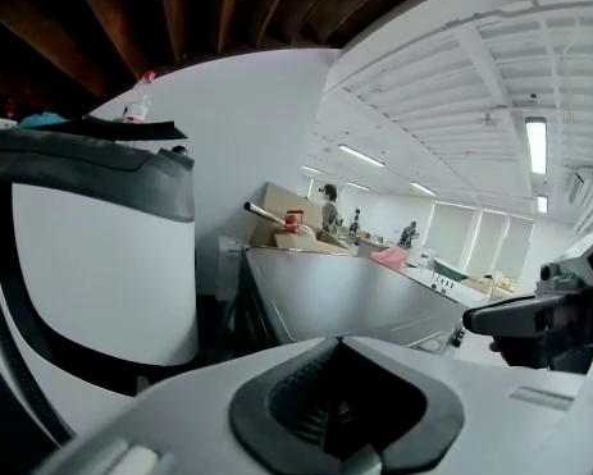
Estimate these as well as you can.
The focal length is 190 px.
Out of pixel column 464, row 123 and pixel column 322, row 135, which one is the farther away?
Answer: pixel column 322, row 135
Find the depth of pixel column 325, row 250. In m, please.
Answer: 1.01 metres
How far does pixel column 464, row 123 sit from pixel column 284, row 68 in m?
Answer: 2.32 metres
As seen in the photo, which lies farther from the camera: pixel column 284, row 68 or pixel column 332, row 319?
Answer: pixel column 284, row 68
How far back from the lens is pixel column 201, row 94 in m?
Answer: 1.18 metres
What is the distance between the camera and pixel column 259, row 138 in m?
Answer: 1.47 metres
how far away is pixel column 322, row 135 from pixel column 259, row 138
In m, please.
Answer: 3.11 metres
